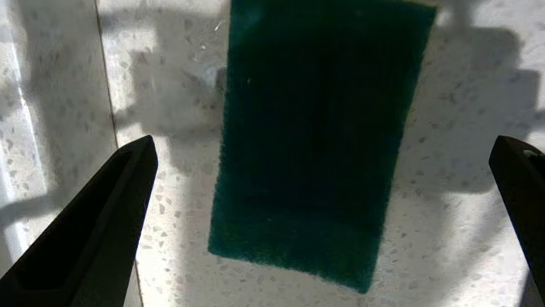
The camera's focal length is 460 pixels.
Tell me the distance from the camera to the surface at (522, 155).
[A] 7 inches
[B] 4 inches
[B] 4 inches
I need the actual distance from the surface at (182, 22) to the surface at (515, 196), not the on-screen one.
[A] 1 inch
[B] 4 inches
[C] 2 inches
[B] 4 inches
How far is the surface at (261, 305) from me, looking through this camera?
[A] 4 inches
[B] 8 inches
[B] 8 inches
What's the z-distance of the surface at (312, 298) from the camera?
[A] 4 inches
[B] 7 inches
[B] 7 inches
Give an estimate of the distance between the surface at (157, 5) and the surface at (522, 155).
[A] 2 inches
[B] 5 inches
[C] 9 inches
[B] 5 inches
